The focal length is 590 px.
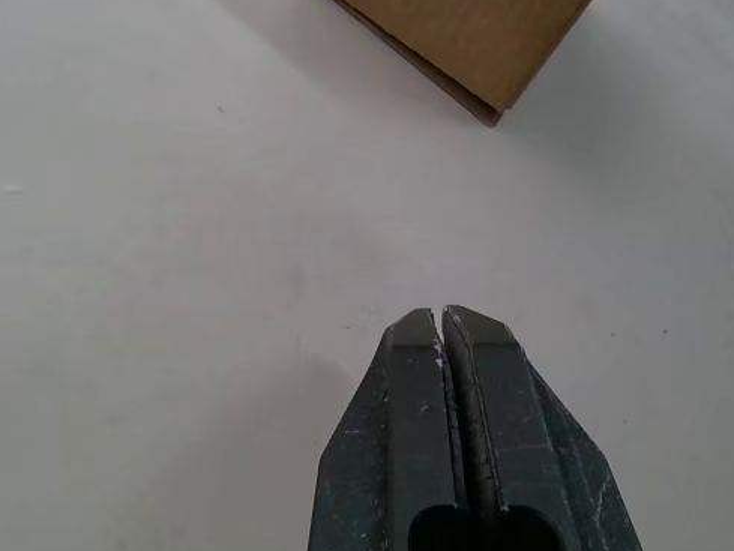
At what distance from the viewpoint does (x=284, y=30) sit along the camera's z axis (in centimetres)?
15.7

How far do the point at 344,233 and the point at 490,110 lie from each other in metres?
0.071

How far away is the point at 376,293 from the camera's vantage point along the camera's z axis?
123mm

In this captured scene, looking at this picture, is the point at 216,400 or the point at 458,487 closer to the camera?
the point at 458,487

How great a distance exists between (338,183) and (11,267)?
6.7cm

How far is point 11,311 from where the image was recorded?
9.8cm

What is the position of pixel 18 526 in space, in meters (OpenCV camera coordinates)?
(-0.049, 0.035, 0.083)

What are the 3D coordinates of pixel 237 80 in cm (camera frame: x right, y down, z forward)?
(-3.1, -4.6, 14.2)

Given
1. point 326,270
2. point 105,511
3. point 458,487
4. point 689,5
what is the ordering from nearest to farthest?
point 458,487 < point 105,511 < point 326,270 < point 689,5

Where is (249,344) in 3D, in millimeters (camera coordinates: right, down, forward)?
(-21, 13, 109)

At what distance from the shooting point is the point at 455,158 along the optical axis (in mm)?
156

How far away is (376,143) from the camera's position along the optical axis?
14.7 cm

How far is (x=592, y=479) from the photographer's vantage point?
6.1 cm

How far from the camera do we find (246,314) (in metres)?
0.111

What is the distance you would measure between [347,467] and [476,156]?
0.374ft

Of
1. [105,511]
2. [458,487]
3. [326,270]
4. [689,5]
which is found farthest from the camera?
[689,5]

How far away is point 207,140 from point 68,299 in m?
0.046

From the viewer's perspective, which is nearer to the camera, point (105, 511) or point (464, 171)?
point (105, 511)

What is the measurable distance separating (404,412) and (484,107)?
12.6cm

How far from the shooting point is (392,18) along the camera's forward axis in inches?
6.55

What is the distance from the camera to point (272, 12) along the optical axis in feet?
0.520

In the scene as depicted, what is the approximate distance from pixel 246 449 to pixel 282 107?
82 mm

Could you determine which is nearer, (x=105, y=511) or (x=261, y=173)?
(x=105, y=511)
